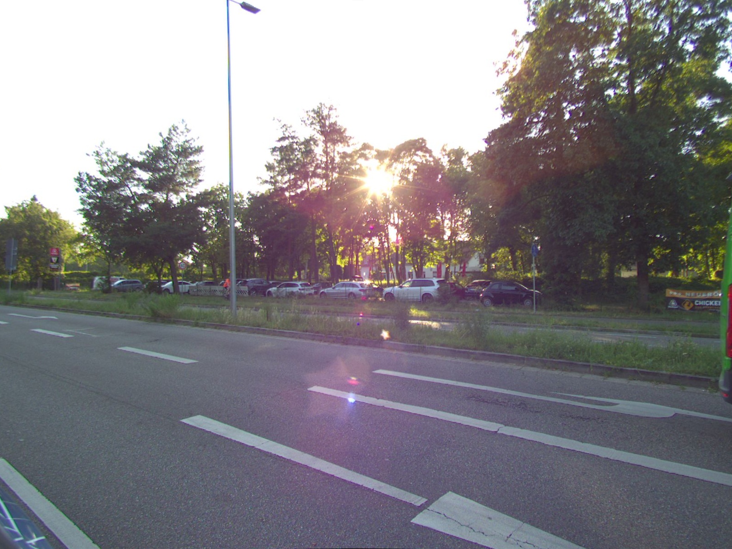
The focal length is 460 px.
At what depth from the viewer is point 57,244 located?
2666 inches

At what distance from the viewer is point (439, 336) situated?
9.42m

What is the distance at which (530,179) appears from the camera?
22.3 metres

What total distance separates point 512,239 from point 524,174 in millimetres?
5348

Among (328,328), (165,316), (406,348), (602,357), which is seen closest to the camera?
(602,357)

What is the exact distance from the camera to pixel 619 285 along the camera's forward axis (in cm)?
3444

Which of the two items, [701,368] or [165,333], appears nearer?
[701,368]

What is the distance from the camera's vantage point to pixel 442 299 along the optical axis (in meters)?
28.2

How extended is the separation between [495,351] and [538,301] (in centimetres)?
1816

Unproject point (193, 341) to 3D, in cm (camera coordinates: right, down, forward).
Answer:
(-413, 154, 1086)

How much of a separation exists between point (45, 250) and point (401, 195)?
5549 cm

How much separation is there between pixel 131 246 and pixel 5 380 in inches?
1244

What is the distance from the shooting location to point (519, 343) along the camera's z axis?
8398 mm

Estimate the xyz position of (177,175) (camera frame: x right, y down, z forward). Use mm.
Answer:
(-15669, -8007, 37761)

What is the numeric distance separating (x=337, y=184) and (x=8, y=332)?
3541 cm

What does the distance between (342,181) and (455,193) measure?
1168 cm

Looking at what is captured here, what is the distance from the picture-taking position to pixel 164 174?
1554 inches

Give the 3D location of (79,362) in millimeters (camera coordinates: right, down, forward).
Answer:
(-5203, 1552, 8222)

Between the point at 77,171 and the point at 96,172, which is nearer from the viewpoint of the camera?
the point at 77,171

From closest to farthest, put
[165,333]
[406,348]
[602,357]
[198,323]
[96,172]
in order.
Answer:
[602,357]
[406,348]
[165,333]
[198,323]
[96,172]

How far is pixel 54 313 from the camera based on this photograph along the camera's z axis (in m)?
21.0

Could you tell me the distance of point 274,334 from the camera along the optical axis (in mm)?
11462

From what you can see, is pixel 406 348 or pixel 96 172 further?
pixel 96 172
